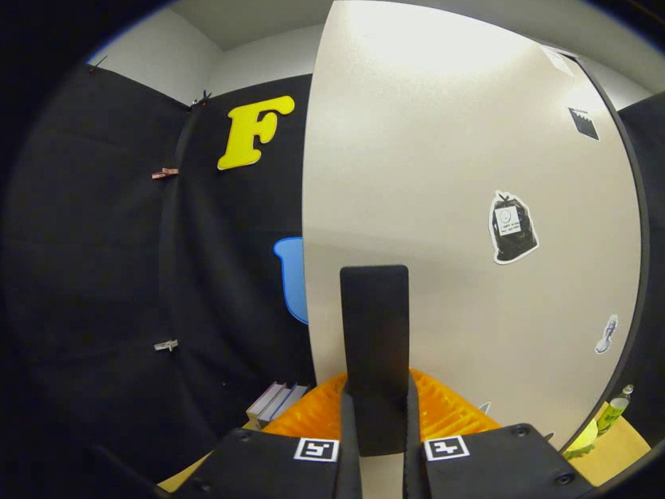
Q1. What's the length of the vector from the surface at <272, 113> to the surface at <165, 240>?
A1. 63.9 centimetres

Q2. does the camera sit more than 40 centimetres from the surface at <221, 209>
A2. yes

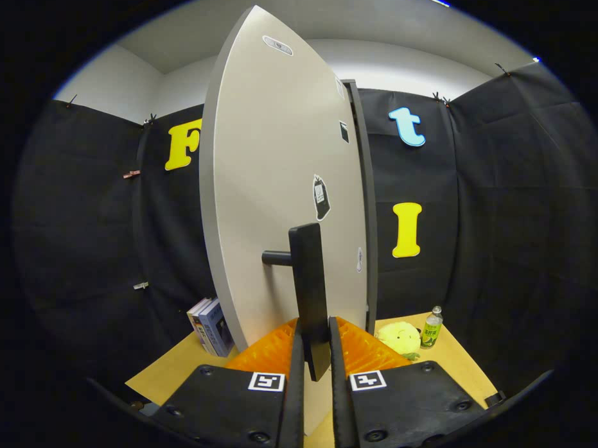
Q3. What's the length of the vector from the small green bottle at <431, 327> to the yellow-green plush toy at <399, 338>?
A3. 13.2 centimetres

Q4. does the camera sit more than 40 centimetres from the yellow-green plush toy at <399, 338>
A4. yes

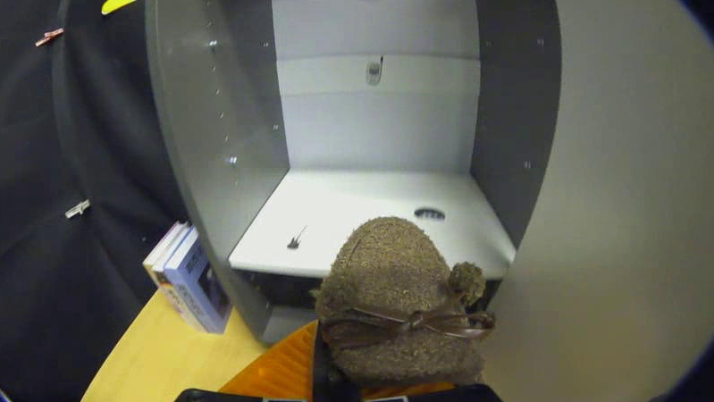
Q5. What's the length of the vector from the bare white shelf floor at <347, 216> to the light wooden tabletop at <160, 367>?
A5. 56.0 centimetres

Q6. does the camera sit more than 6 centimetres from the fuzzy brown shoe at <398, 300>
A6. yes

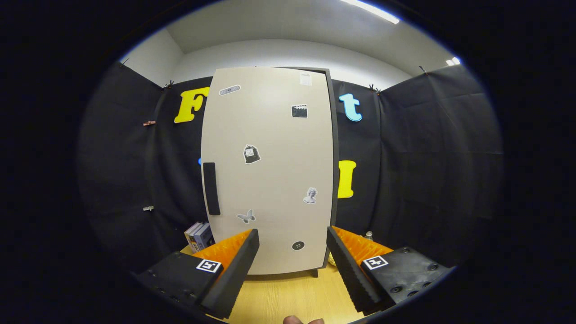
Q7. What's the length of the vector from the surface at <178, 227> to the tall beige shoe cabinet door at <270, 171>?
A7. 99.2 centimetres

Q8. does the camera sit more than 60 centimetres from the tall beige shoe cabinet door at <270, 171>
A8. no

